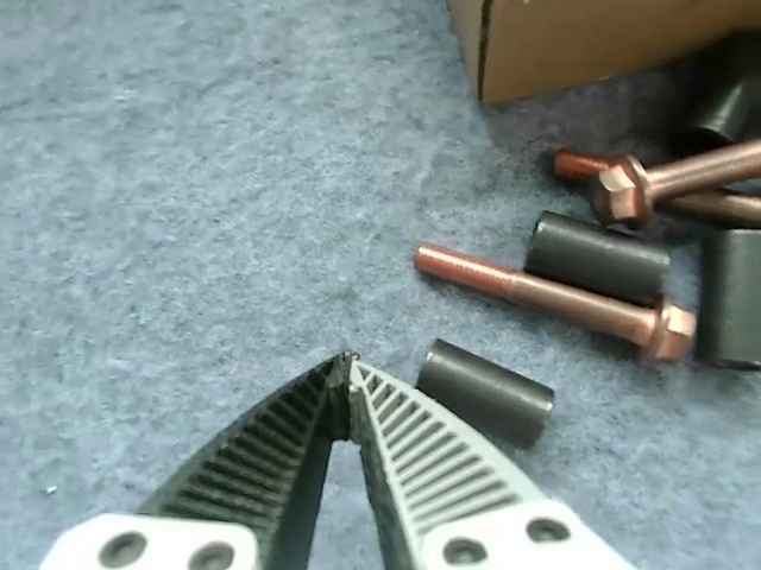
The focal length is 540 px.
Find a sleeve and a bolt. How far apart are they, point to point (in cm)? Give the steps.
Sleeve: pixel (484, 391), depth ~ 13.9 cm
Bolt: pixel (547, 299), depth ~ 14.8 cm
Offset across the image ~ 3.0 cm
Depth offset = 14.8 - 13.9 = 0.9 cm
Total distance = sqrt(offset across the image**2 + depth offset**2) = sqrt(3.0**2 + 0.9**2) = 3.1 cm
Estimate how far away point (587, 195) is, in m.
0.162
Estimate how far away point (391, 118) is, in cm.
17.6
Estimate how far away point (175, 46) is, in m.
0.193
